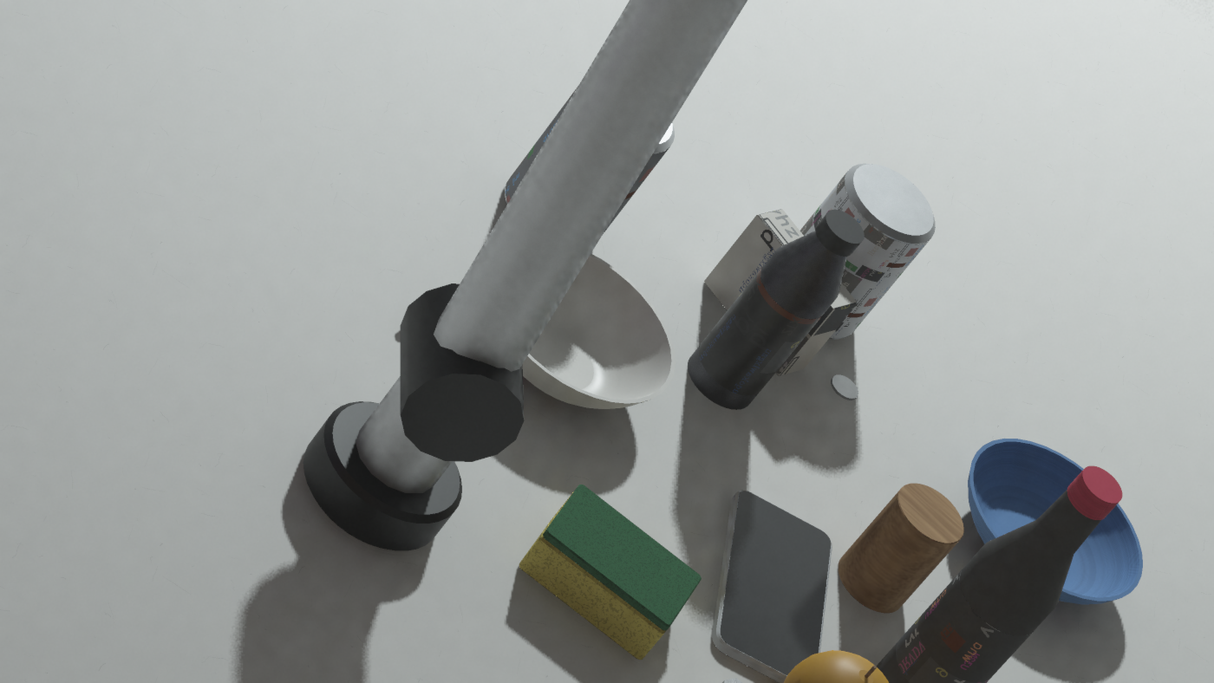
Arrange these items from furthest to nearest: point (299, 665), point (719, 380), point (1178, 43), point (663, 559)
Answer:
1. point (1178, 43)
2. point (719, 380)
3. point (663, 559)
4. point (299, 665)

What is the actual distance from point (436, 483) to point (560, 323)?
26.2 cm

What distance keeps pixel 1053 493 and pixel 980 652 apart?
0.327m

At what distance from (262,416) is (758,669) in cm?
36.1

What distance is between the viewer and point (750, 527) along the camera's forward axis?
3.085 m

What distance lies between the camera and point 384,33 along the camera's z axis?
3.258 metres

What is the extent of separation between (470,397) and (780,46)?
781 millimetres

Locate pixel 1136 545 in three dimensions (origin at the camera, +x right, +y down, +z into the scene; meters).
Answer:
(0.367, 0.142, 3.257)

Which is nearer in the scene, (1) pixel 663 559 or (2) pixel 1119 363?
(1) pixel 663 559

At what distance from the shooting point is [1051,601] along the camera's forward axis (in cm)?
296.1

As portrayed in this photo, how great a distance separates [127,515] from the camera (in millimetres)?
2786

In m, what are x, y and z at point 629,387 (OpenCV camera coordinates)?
(0.015, 0.030, 3.105)

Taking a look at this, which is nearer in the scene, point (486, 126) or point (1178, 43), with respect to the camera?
point (486, 126)

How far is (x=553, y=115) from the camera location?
329.9 cm

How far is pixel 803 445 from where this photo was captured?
125.64 inches

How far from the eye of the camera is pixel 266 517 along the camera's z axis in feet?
9.354

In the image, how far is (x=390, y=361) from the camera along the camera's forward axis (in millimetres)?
3017
